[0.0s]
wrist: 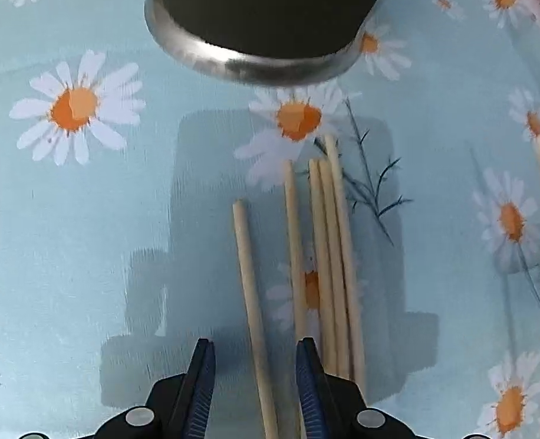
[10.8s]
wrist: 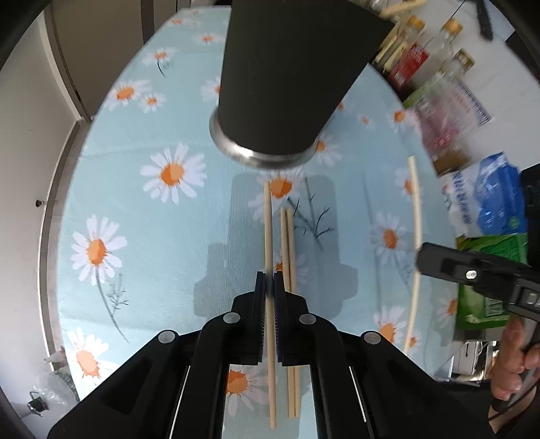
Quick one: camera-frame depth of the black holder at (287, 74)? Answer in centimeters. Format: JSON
{"estimate_cm": 10.1}
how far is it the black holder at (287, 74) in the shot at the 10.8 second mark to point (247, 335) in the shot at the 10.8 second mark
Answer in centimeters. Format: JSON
{"estimate_cm": 13.8}
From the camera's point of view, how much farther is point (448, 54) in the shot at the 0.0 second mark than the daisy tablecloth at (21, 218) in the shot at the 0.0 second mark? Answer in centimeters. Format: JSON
{"estimate_cm": 8.3}
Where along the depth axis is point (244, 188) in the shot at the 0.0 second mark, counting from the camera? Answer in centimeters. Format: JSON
{"estimate_cm": 14.4}
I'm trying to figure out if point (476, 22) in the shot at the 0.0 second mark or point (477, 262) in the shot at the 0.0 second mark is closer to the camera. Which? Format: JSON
{"estimate": "point (477, 262) in the shot at the 0.0 second mark"}
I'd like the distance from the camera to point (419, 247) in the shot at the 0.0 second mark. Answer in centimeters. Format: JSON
{"estimate_cm": 15.5}
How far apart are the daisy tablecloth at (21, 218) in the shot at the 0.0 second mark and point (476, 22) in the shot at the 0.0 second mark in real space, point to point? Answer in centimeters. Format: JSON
{"estimate_cm": 32.9}
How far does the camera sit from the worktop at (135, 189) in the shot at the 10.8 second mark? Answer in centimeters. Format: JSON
{"estimate_cm": 15.5}
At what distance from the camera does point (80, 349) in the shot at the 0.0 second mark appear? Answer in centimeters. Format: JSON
{"estimate_cm": 11.3}
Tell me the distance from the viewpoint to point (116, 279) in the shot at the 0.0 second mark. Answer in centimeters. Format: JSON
{"estimate_cm": 12.4}
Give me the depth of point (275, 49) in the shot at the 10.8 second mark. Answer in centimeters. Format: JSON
{"estimate_cm": 8.6}
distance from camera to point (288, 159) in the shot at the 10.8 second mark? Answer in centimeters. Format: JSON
{"estimate_cm": 19.2}
